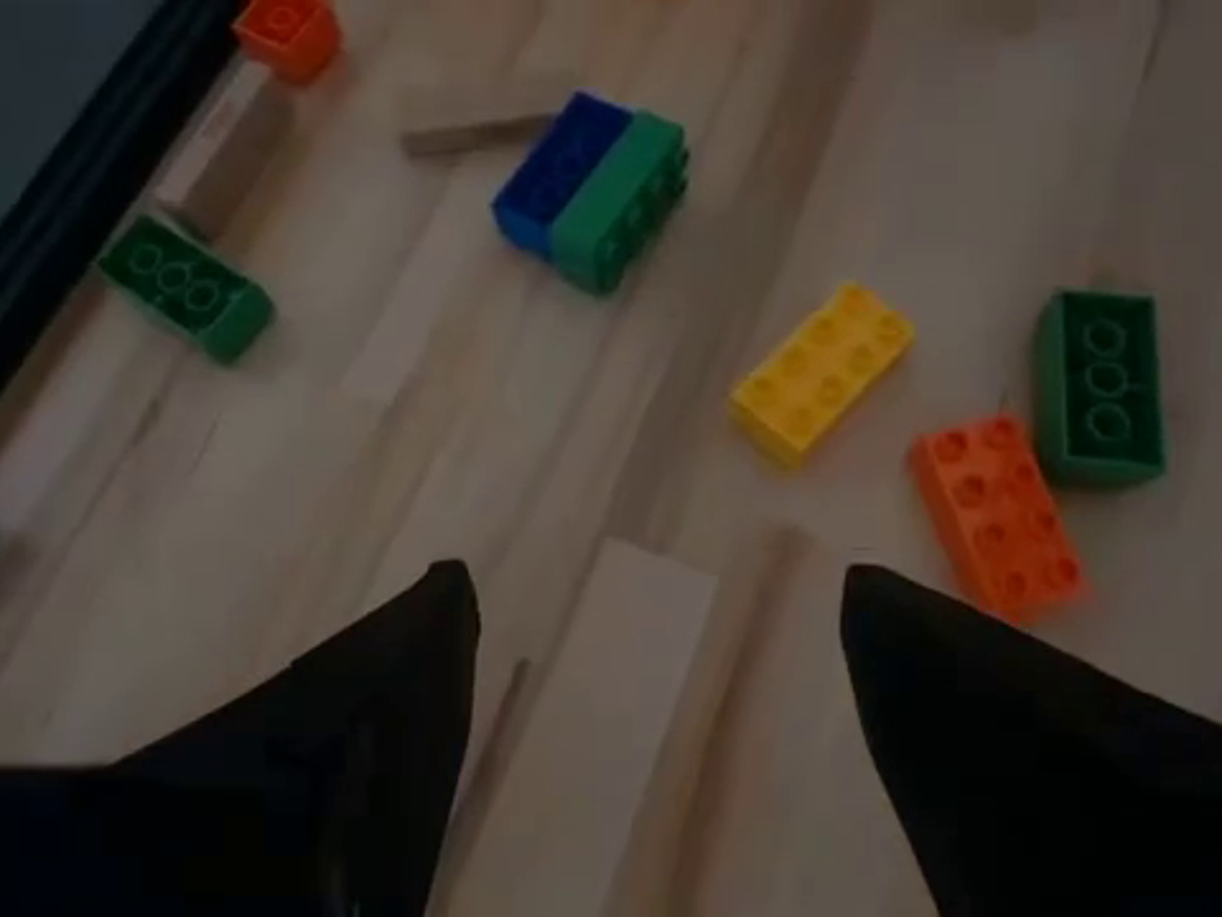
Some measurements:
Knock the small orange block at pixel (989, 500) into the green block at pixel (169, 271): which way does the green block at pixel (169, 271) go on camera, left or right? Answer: left
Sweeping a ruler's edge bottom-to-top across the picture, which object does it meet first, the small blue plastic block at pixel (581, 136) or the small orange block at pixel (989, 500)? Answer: the small orange block
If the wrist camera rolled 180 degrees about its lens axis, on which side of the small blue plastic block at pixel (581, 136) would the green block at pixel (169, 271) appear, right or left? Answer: right
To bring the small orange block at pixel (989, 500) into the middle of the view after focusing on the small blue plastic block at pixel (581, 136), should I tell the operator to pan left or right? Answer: right
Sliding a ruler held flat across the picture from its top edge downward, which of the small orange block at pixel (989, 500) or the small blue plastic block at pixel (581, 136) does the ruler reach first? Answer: the small blue plastic block
